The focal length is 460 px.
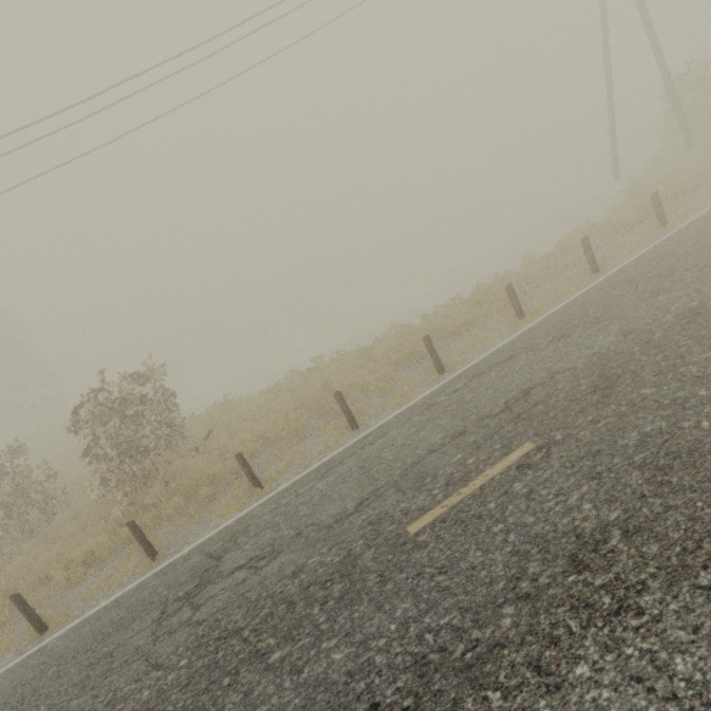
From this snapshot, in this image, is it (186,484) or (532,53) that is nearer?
(186,484)

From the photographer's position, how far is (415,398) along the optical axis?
1046cm

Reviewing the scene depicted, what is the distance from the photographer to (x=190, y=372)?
109 feet

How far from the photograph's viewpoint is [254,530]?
831cm

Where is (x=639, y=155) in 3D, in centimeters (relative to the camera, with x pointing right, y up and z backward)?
(1502, 1065, -2593)

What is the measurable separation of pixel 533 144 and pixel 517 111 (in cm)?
909

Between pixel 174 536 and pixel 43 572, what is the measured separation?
14.1 feet

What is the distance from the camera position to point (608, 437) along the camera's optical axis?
639 centimetres

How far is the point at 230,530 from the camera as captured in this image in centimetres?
878

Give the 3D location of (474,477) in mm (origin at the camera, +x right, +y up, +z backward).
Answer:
(1688, -1766, -6823)

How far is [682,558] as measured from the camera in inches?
180

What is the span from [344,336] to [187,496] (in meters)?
11.2

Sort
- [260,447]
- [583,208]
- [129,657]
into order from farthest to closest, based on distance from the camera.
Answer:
[583,208], [260,447], [129,657]

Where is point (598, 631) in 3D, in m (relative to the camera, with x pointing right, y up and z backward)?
(2.12, -2.44, -4.28)

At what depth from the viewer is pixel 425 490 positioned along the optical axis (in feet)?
23.2

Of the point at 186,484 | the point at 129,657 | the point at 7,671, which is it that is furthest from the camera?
the point at 186,484

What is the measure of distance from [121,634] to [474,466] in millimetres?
6315

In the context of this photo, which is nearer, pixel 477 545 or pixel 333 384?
pixel 477 545

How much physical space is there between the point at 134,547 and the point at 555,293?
40.2ft

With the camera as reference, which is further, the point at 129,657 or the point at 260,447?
the point at 260,447
